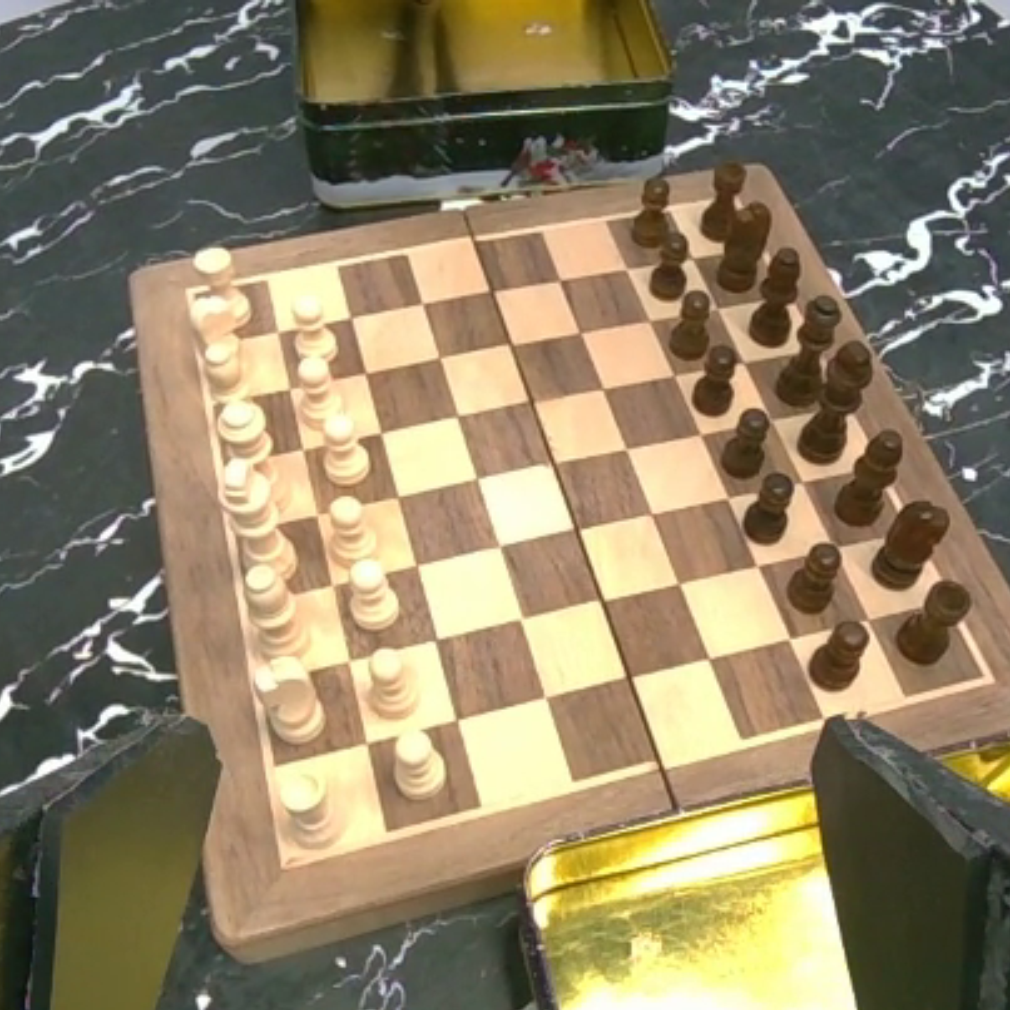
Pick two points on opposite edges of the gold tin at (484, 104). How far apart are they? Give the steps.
Actual size ≈ 16.0 cm
Endpoints: (301, 104), (667, 104)
Apparent size = 667 - 301 = 366 px
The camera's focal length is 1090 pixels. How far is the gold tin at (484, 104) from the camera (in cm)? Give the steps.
Depth = focal length * actual size / apparent size = 1090 * 16.0 / 366 = 47.7 cm
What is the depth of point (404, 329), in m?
0.436
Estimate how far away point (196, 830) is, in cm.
14.5
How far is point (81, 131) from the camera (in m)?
0.528
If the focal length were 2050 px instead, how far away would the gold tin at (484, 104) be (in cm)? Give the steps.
Depth = focal length * actual size / apparent size = 2050 * 16.0 / 366 = 89.6 cm
